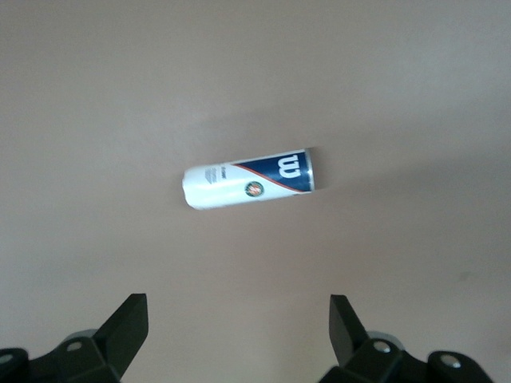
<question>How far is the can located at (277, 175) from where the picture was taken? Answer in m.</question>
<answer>0.48 m</answer>
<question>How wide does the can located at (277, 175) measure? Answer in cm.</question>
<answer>7 cm</answer>
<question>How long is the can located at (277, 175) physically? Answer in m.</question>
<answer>0.21 m</answer>
